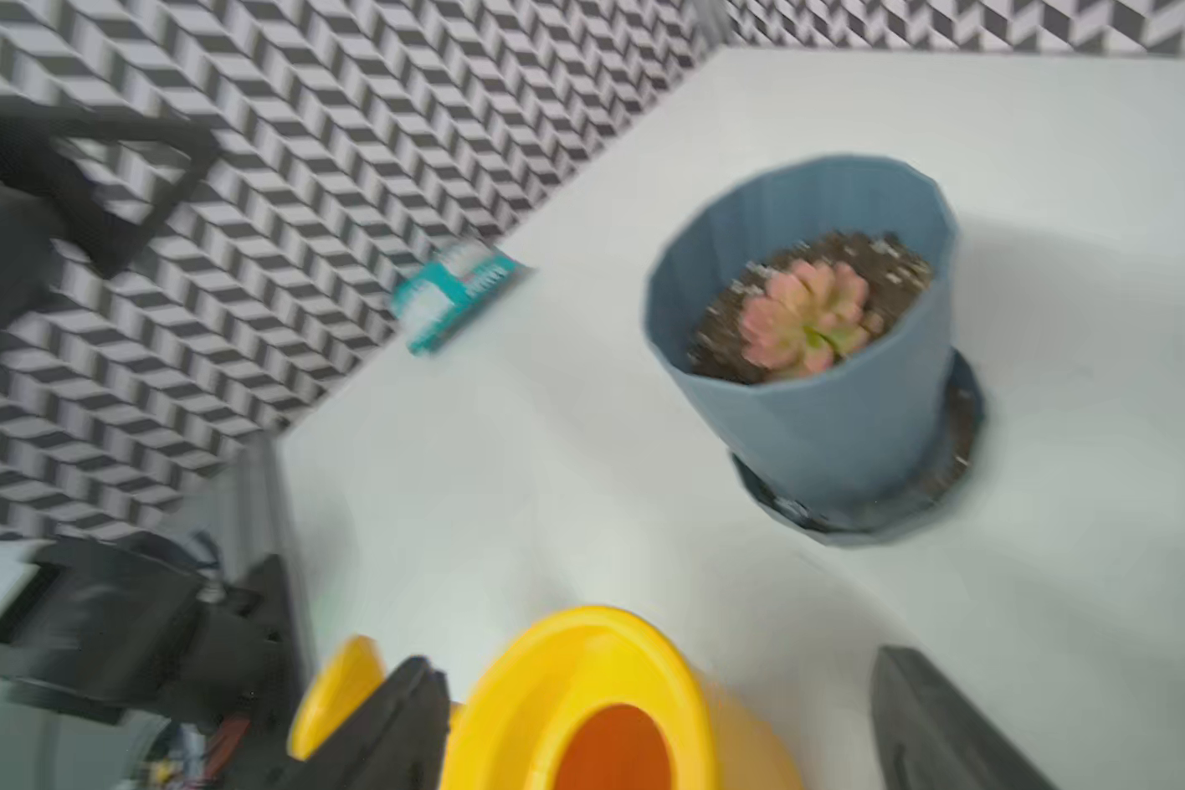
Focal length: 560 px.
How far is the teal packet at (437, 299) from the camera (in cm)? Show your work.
Actual size ≈ 12.7 cm
Opposite edges: (402, 331), (494, 249)
Size in pixels = √((494 - 402)² + (331 - 249)²) = 123 px
Depth = focal length × actual size / size in pixels = 560 × 12.7 / 123 = 57.8 cm
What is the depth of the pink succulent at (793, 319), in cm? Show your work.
Actual size ≈ 5.3 cm
Opposite edges: (740, 321), (862, 317)
Size in pixels = √((862 - 740)² + (321 - 317)²) = 122 px
Depth = focal length × actual size / size in pixels = 560 × 5.3 / 122 = 24.3 cm
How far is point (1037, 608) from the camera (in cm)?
23.8
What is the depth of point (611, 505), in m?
0.36
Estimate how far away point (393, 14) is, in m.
0.58
